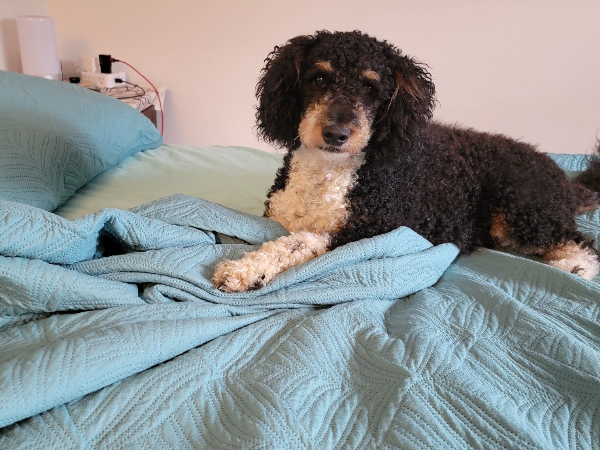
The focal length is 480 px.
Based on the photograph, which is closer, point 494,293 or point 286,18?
point 494,293

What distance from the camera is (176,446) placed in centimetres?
74

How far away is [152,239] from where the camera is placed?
3.76 ft

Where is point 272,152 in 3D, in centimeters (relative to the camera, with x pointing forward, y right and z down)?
(240, -14, -37)

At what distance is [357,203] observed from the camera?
1356 mm

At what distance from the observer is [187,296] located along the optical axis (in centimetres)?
106

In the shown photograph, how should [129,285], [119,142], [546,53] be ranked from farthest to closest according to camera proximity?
[546,53]
[119,142]
[129,285]

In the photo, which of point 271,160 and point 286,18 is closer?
point 271,160

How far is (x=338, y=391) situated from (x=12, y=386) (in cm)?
52

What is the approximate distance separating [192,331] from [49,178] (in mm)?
848

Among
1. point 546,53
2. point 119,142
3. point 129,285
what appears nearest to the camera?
point 129,285

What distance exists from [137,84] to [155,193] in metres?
1.66

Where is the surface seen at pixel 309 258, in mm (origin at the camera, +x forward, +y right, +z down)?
(1291, 25, 88)

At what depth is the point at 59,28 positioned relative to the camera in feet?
9.53

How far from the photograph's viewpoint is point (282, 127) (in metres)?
1.39

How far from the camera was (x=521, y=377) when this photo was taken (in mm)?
924

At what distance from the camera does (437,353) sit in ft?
3.10

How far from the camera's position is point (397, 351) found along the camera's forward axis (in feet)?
3.10

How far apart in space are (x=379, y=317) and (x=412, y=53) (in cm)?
224

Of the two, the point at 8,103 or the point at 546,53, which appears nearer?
the point at 8,103

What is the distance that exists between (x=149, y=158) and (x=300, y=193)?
92cm

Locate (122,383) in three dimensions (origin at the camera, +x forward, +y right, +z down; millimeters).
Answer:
(827, -305, 270)

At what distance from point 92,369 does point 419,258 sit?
2.72 ft
